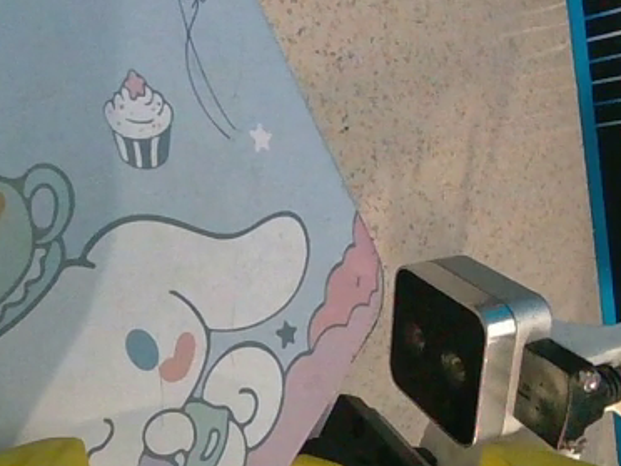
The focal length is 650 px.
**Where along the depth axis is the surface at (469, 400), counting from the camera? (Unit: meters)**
About 0.173 meters

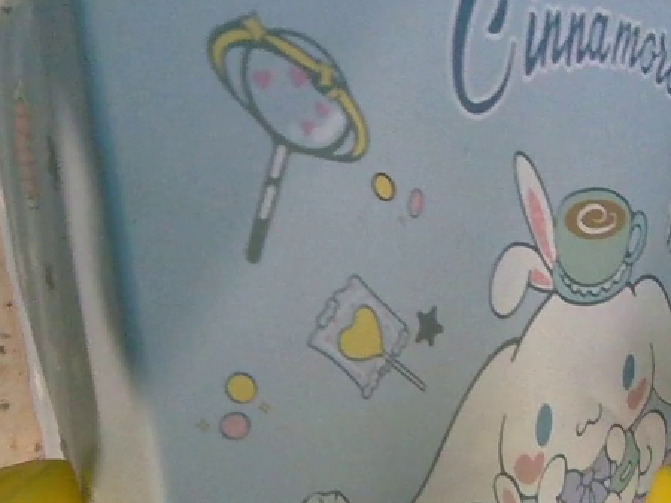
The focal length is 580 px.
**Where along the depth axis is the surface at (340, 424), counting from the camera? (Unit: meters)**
About 0.074 meters

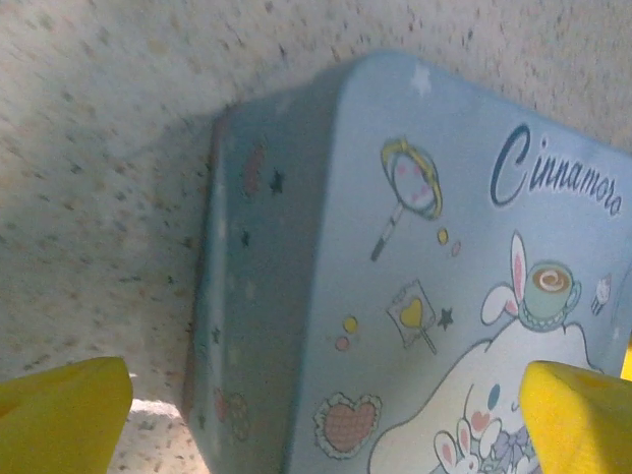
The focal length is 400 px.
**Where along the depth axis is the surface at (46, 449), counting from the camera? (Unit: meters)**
About 0.068 meters

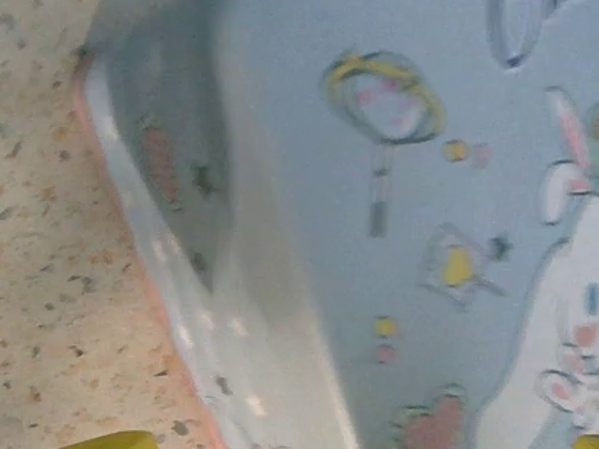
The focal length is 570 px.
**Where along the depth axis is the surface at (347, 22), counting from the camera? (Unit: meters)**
About 0.076 meters

